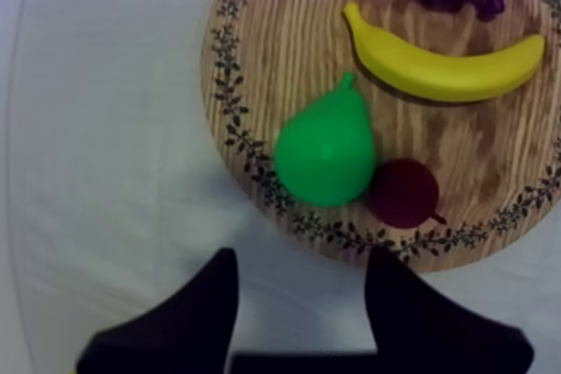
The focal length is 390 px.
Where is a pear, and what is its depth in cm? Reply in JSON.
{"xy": [325, 153], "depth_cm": 24.9}
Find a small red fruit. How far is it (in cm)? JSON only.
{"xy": [402, 191], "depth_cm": 26.0}
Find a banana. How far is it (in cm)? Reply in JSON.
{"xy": [451, 71], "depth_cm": 24.1}
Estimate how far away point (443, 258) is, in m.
0.298
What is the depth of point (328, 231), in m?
0.310
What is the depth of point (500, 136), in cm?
27.8
